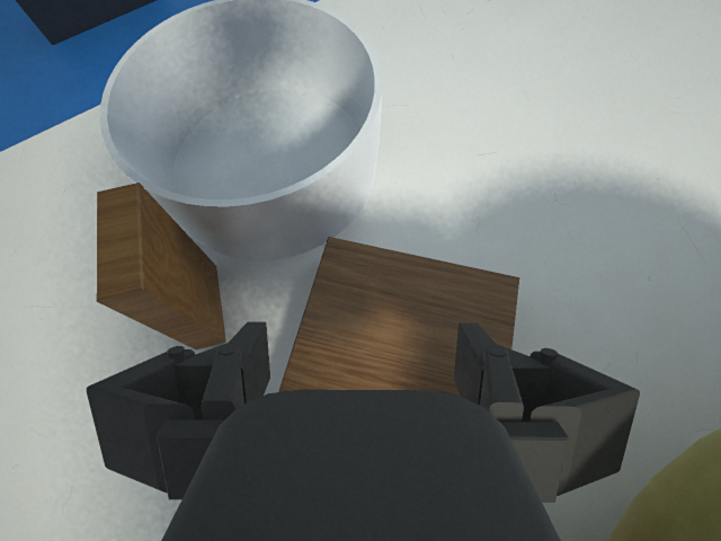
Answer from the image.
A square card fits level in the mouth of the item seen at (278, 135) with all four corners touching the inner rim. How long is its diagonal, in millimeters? 128 mm.
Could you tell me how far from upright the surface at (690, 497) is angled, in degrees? 6°.
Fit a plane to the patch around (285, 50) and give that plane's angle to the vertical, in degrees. 3°.
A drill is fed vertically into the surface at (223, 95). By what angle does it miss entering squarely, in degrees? 85°.
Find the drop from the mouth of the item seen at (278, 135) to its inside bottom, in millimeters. 59 mm.
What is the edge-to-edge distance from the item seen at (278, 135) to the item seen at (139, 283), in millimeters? 5 mm.
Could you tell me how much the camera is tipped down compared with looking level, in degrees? 67°.
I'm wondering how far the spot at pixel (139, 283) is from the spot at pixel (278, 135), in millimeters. 153 mm.
